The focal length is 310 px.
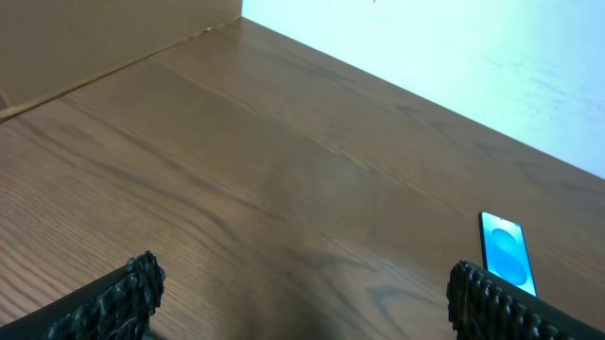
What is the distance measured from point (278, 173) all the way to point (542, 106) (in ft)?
2.048

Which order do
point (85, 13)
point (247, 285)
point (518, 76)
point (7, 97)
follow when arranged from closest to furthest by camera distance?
point (247, 285) < point (7, 97) < point (85, 13) < point (518, 76)

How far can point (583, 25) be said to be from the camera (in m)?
0.581

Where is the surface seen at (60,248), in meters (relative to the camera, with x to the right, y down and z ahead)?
(-0.281, 0.091, 0.350)

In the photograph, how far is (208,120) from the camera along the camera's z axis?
54.7cm

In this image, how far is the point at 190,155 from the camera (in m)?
0.484

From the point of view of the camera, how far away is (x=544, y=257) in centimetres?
51.1

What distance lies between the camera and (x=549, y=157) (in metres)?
0.733

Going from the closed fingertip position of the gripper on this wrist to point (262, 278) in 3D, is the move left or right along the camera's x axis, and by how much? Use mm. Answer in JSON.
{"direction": "left", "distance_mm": 52}

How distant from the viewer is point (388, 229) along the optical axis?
47.6cm

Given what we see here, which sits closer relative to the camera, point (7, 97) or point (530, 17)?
point (7, 97)

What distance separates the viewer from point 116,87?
0.552 meters

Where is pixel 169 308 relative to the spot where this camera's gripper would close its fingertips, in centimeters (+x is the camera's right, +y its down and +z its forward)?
(-14.7, 11.8, 24.0)

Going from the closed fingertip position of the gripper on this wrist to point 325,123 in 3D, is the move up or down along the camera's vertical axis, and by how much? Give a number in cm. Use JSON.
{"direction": "up", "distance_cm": 12.8}

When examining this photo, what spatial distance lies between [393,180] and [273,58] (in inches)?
16.61

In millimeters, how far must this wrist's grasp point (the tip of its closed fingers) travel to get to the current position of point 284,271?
313

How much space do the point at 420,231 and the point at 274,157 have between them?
26.6 cm

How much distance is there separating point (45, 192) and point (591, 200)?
98.2 cm

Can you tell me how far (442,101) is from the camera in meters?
0.770

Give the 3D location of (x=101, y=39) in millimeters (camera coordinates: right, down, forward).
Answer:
(-357, -231, 534)

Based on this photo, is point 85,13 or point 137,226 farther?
point 85,13

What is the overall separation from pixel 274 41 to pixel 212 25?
0.161 meters

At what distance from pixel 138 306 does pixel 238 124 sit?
0.491 metres

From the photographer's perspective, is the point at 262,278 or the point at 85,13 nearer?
the point at 262,278

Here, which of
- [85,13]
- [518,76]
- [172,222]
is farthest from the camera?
[518,76]

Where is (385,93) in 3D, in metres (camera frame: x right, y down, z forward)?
(0.198, -0.190, 0.754)

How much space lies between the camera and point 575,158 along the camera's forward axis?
719mm
